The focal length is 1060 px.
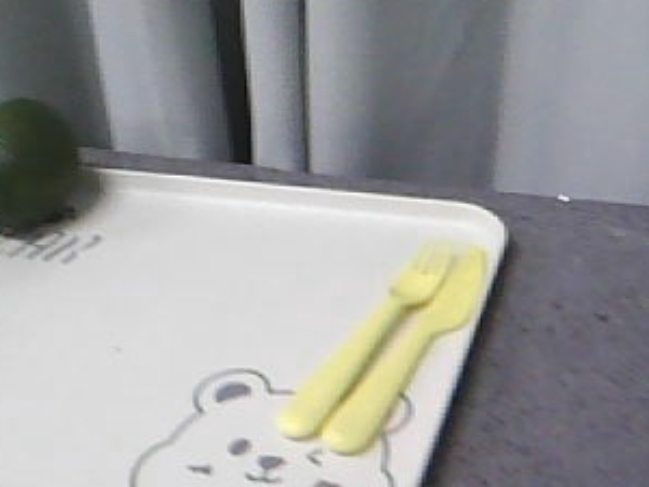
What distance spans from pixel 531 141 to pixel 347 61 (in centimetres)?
12.4

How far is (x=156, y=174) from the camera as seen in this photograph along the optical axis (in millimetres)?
679

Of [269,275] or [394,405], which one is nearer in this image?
[394,405]

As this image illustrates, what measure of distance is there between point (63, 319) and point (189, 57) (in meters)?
0.197

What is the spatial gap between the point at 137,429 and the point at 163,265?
0.135 metres

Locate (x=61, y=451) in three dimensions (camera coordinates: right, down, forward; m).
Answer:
(-0.116, 0.093, 0.490)

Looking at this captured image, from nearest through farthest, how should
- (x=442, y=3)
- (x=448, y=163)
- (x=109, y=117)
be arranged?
(x=442, y=3) < (x=448, y=163) < (x=109, y=117)

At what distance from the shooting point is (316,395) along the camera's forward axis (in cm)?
49.6

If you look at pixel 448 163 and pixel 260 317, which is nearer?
pixel 260 317

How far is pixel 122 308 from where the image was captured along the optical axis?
1.905 ft

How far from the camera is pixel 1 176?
0.617m

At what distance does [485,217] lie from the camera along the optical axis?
605 millimetres

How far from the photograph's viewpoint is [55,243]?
63.9cm

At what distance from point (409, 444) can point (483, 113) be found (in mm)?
272

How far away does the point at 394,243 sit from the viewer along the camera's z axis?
23.96 inches

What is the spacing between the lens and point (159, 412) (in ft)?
1.662

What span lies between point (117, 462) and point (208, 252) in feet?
0.546

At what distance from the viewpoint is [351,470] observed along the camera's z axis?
46.0cm

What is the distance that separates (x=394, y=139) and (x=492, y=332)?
191 mm

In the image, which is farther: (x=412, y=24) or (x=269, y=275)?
(x=412, y=24)

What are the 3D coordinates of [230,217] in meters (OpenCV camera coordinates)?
(-0.055, -0.015, 0.647)

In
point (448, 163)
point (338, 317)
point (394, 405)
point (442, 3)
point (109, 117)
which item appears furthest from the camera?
point (109, 117)

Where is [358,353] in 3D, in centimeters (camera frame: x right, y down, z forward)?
(1.6, 5.4, 51.7)
